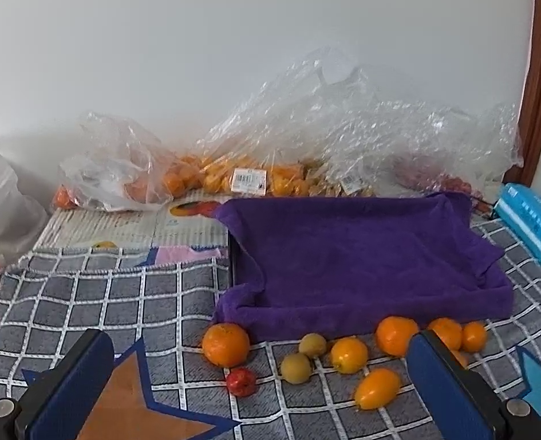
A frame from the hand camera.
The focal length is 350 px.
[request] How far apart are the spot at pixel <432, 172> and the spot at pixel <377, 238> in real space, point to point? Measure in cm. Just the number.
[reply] 16.7
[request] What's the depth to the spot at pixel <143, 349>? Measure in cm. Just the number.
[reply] 29.9
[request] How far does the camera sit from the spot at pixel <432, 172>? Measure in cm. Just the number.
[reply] 52.7
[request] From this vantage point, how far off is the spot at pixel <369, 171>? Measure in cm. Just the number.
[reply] 52.6
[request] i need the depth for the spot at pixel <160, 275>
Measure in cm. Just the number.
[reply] 38.8
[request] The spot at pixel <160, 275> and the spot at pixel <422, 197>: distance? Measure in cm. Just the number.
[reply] 39.2
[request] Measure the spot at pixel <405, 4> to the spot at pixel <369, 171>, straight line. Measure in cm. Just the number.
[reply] 32.4
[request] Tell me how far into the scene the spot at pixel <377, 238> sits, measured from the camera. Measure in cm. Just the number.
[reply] 46.6
